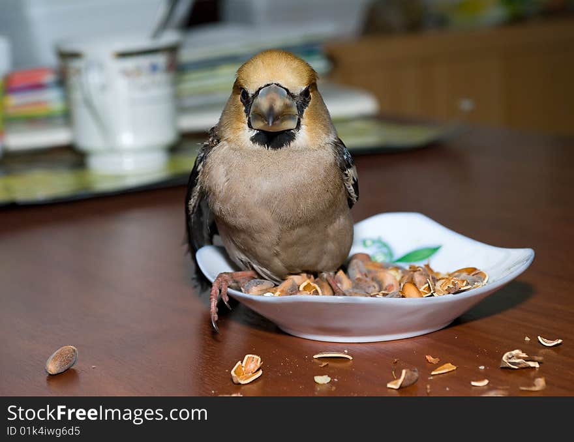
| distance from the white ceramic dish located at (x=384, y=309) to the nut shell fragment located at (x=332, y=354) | 0.03 meters |
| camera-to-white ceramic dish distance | 0.47 meters |
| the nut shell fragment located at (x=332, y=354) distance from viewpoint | 0.48 meters |
